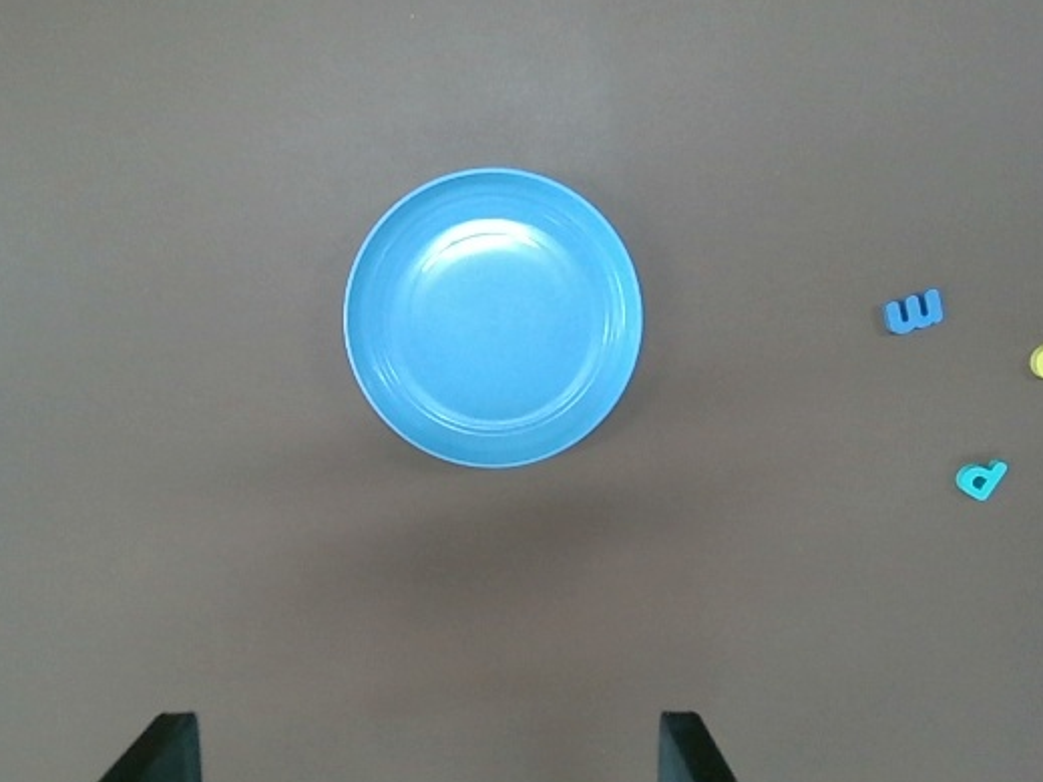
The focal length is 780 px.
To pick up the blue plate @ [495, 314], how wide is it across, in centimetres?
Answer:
19.7
